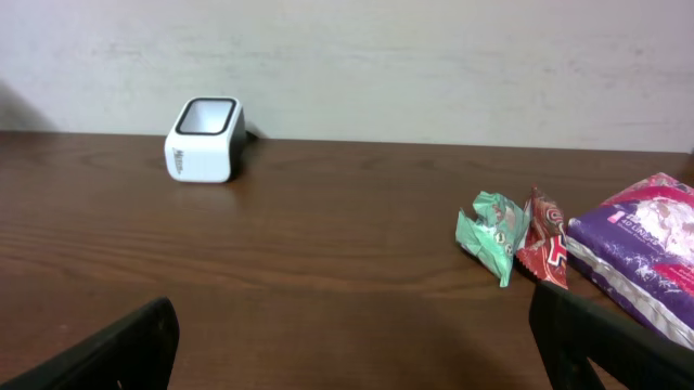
Input: Give the distance from the end effector fingertips to the purple packet.
(A) 220 mm (B) 309 mm
Output: (B) 309 mm
Input: hmm, the scanner... left of my hand or right?
(A) right (B) left
Output: (B) left
Input: find the forward offset of the scanner from the fingertips along the tool axis
(A) 927 mm (B) 383 mm (C) 595 mm (D) 246 mm
Output: (B) 383 mm
